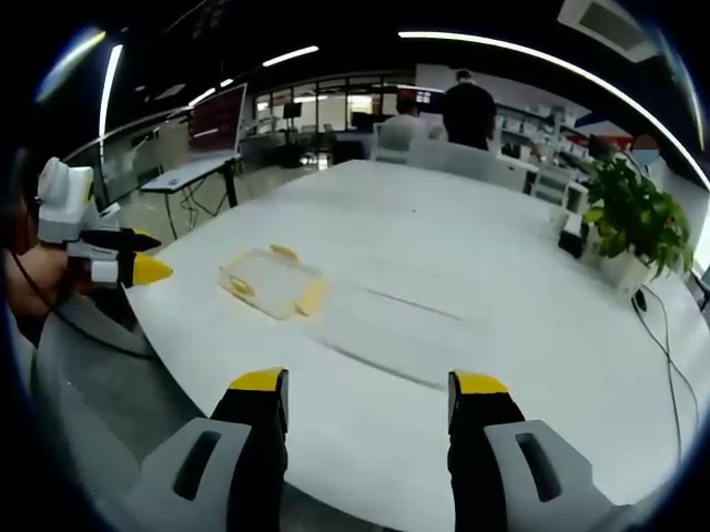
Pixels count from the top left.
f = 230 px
1. Say how far the spot at pixel 364,78 is from the spot at pixel 326,388.
Options: 137.1 cm | 295.0 cm | 63.8 cm | 634.5 cm
634.5 cm
2. I want to know how far the spot at pixel 216,348 is from the spot at pixel 341,338.
Options: 16.0 cm | 7.4 cm | 1.6 cm | 3.4 cm
16.0 cm
3. How far into the scene is the spot at pixel 284,347, counting from the camera?
Options: 9.8 cm | 25.2 cm | 15.7 cm
25.2 cm
4. Which lies at a shorter distance from the camera: the spot at pixel 250,278 or the spot at pixel 326,388?
Options: the spot at pixel 250,278 | the spot at pixel 326,388
the spot at pixel 326,388
5. The spot at pixel 364,78 or the spot at pixel 216,348: which one is nearer the camera?
Options: the spot at pixel 364,78 | the spot at pixel 216,348
the spot at pixel 216,348
6. please estimate depth for the spot at pixel 341,338
Options: 26.7 cm | 4.3 cm | 14.5 cm | 7.9 cm
26.7 cm
7. What's the distance to the spot at pixel 266,175 from the camera position?
Options: 648.1 cm | 405.1 cm | 253.2 cm
405.1 cm
